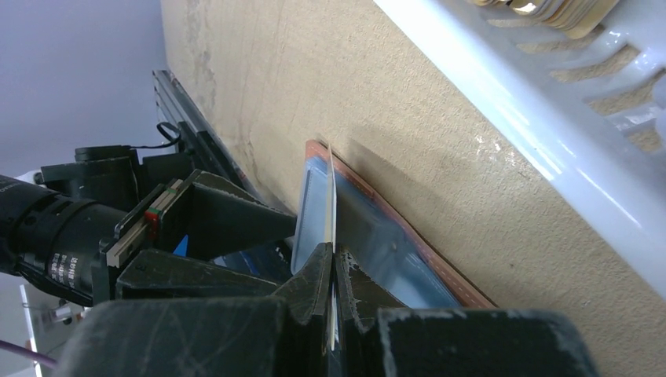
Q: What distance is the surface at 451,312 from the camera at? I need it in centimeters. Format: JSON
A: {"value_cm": 3.3}
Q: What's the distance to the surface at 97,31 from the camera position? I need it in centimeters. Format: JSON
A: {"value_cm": 53.0}
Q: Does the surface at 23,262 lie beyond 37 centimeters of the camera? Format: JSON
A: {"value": false}
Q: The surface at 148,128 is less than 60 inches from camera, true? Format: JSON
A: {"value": true}
